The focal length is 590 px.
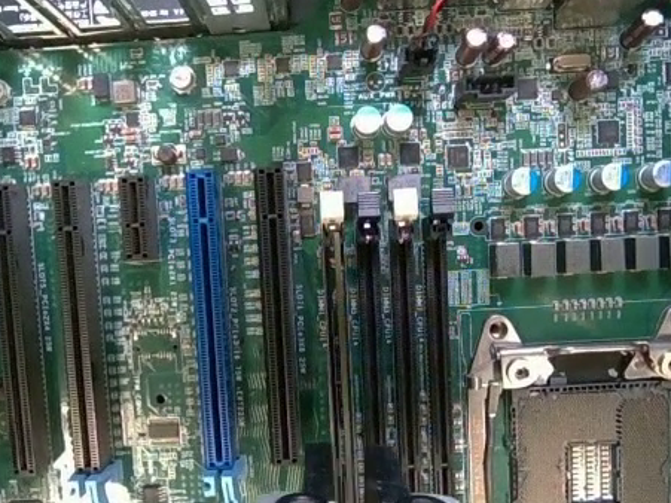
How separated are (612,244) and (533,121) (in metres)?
0.045

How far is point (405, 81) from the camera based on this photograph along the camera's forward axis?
18.6 cm

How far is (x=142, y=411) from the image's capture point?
183 mm

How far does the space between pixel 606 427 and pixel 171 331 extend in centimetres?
14.1

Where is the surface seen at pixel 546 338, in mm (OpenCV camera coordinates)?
(66, 28, 186)

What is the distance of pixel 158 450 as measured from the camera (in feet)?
0.600

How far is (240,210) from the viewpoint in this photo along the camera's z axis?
0.184m

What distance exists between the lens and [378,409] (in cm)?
18.2

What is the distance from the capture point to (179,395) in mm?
183

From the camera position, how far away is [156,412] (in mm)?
183

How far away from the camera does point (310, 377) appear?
0.184 meters

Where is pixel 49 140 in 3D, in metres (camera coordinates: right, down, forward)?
(-0.090, -0.035, 0.183)

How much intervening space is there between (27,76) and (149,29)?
0.139 feet

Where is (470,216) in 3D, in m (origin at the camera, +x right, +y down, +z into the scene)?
(0.042, -0.011, 0.186)

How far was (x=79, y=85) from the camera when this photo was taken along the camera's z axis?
18.3 centimetres

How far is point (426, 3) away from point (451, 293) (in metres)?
0.088

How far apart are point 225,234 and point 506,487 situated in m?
0.121

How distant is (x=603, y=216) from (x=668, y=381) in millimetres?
56
